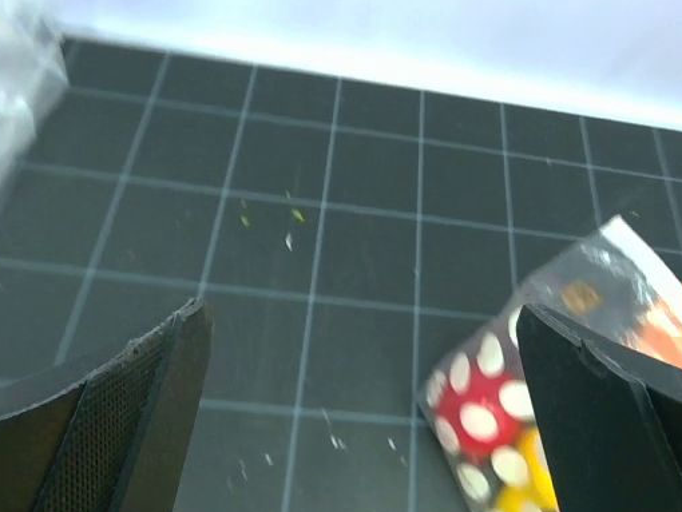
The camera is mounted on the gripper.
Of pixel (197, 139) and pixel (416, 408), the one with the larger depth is pixel (197, 139).
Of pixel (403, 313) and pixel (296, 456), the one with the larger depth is pixel (403, 313).
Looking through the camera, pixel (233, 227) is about 54.0 cm away.
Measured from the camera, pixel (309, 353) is 48.6 cm away.
